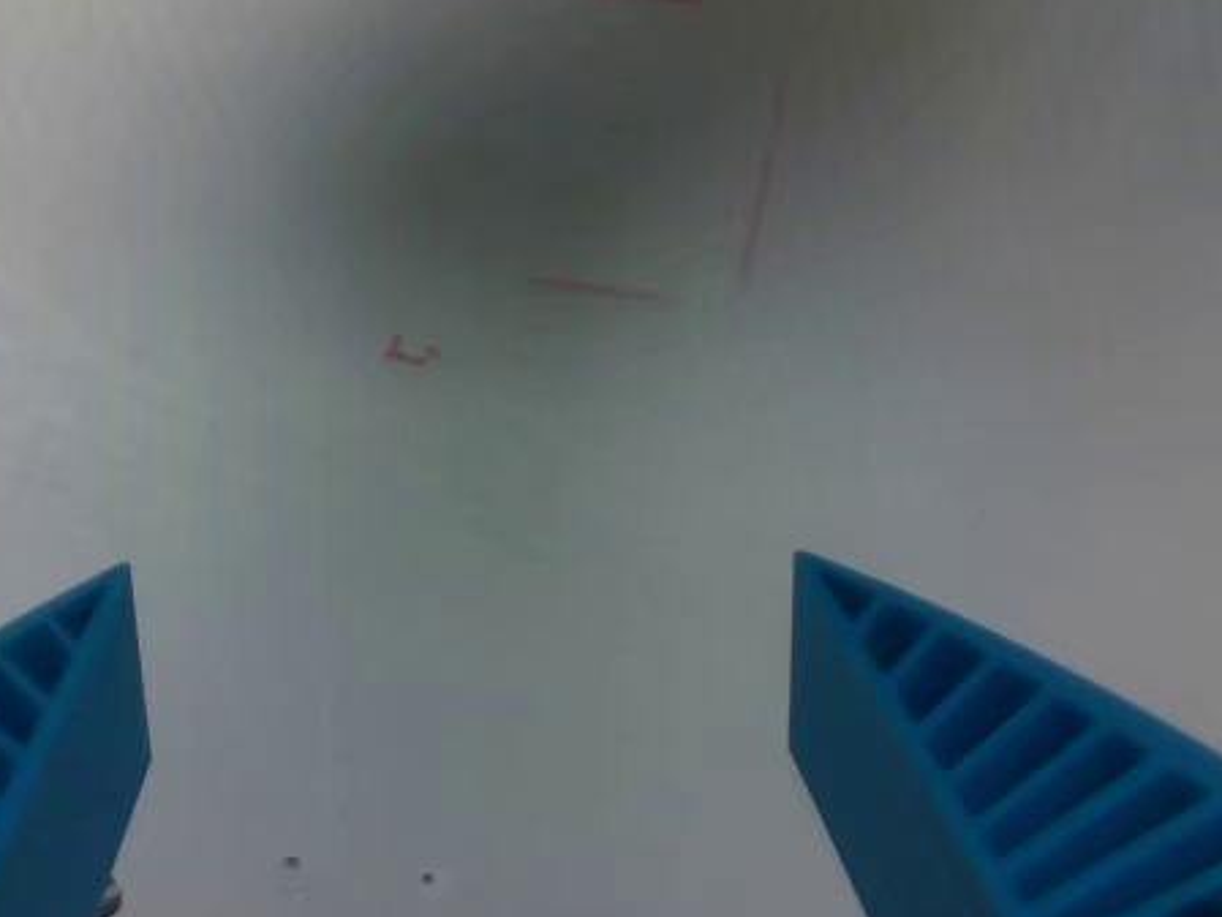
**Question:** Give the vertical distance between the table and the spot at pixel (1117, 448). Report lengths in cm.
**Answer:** Its height is 0.0 centimeters.

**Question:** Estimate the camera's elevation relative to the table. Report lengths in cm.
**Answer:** It's 36.8 centimeters up.

